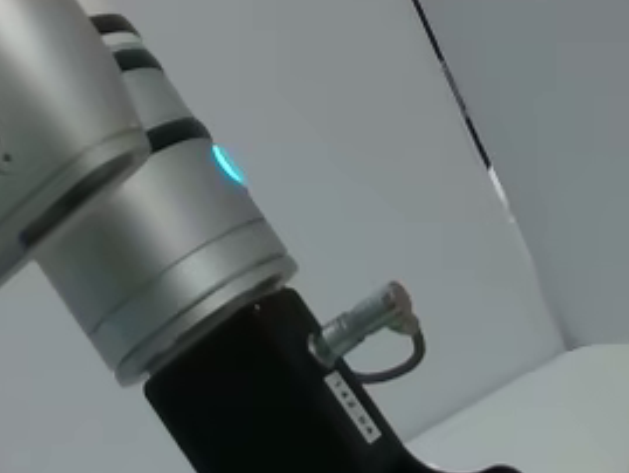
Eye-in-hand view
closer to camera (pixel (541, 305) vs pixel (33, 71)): pixel (33, 71)
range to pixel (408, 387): 98.2 centimetres
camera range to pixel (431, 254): 99.6 centimetres
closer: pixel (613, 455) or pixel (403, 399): pixel (613, 455)
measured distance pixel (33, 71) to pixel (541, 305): 73.6 centimetres
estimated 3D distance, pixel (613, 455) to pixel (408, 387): 24.7 centimetres
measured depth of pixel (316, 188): 96.9 centimetres
